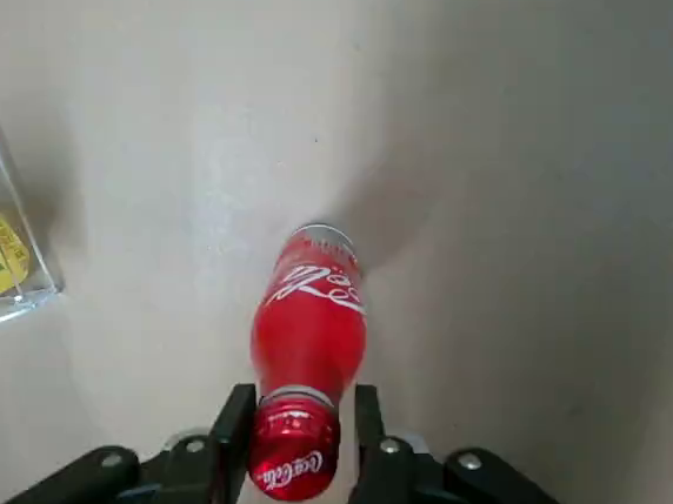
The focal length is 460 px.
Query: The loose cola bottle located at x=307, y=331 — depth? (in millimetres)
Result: Maybe 175 mm.
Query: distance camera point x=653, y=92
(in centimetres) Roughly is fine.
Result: Somewhere near 27 cm.
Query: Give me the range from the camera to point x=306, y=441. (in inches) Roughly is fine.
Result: Close to 5 in.
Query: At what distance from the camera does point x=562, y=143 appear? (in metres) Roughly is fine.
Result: Maybe 0.28 m.
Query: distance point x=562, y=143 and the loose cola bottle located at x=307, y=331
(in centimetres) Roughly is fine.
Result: Estimated: 20 cm.
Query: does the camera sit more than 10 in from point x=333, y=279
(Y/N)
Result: N
